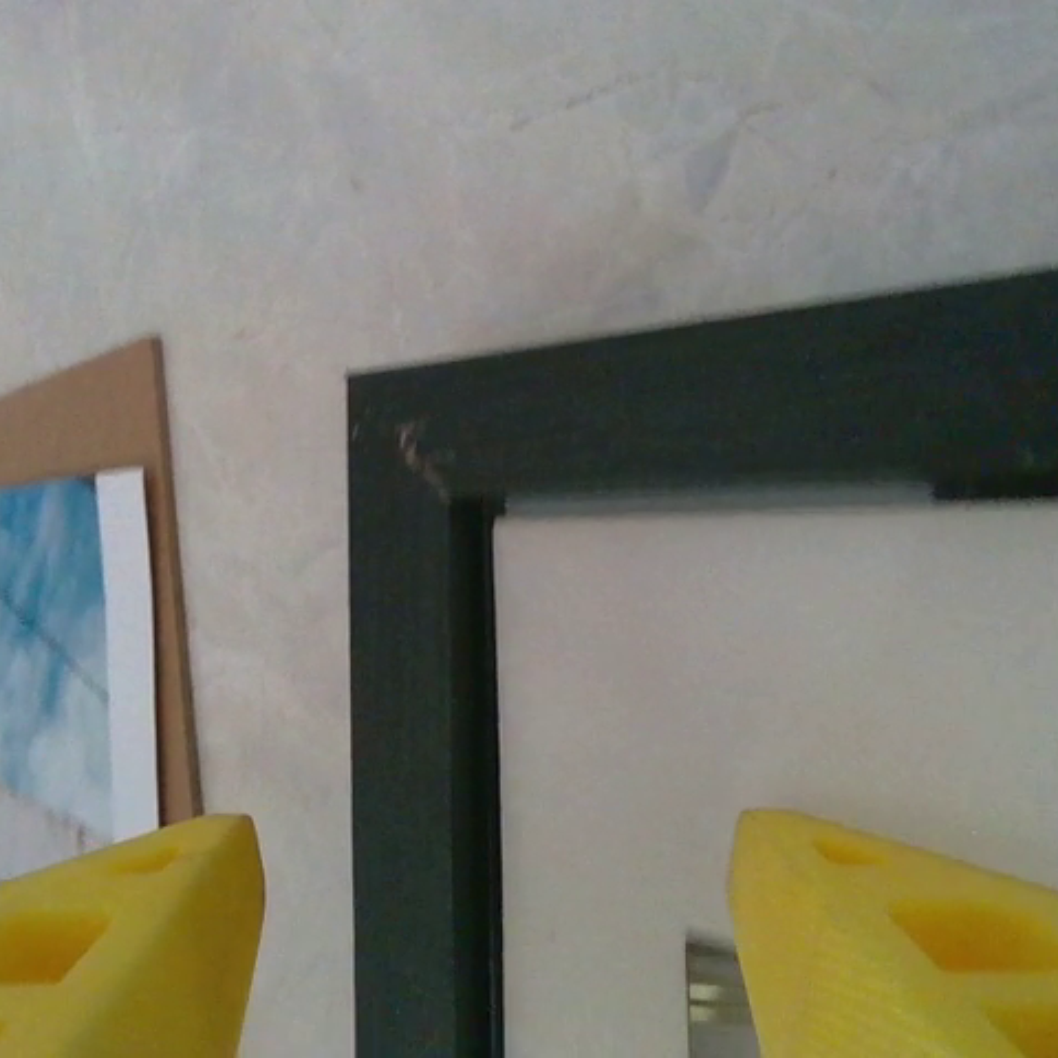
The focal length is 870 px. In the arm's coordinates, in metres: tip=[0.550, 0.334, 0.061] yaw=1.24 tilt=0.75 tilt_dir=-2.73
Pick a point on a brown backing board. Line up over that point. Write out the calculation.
Brown backing board: pixel (27, 422)
Spot straight below the gripper: (573, 816)
Offset right in the picture ≈ -0.153 m
Offset up in the picture ≈ 0.071 m
Picture right, in the arm's axes = (cos(yaw), sin(yaw)) = (cos(1.24), sin(1.24)) = (0.325, 0.946)
Picture up, in the arm's axes = (-sin(yaw), cos(yaw)) = (-0.946, 0.325)
Move = offset right × picture right + offset up × picture up = -0.153 × (0.325, 0.946) + 0.071 × (-0.946, 0.325) = (-0.117, -0.122) m
Goal = tip + move = (0.550, 0.334) + (-0.117, -0.122) = (0.433, 0.212) m
Distance to move = √((-0.117)² + (-0.122)²) = 0.169 m
Lined up already (within 0.02 m)? 0.169 ≥ 0.02, so no
